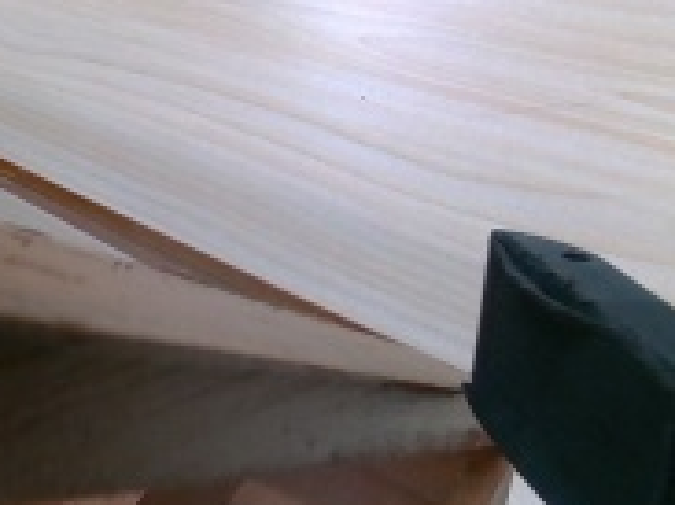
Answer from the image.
pixel x=153, y=105 vs pixel x=466, y=219 depth delta ... 2.0 in.
farthest of pixel x=407, y=223 and pixel x=160, y=12 ... Pixel x=160, y=12.
range to pixel x=529, y=156 ... 11.6 in.
3D dist pixel x=16, y=16 to pixel x=204, y=193 ... 6.8 in.
measured depth of pixel x=204, y=193 ... 11.8 in.
Distance (pixel x=160, y=12, pixel x=153, y=105) ... 2.5 in.
